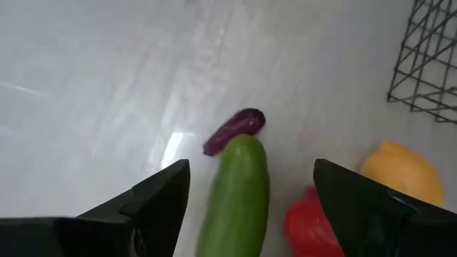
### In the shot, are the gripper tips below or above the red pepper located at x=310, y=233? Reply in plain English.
The gripper tips appear above the red pepper located at x=310, y=233 in the shot.

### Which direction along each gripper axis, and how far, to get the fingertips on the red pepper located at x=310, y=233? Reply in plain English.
In the end effector's own frame, reaching the red pepper located at x=310, y=233 takes a move of 4.2 cm right, 6.0 cm down and 2.3 cm forward.

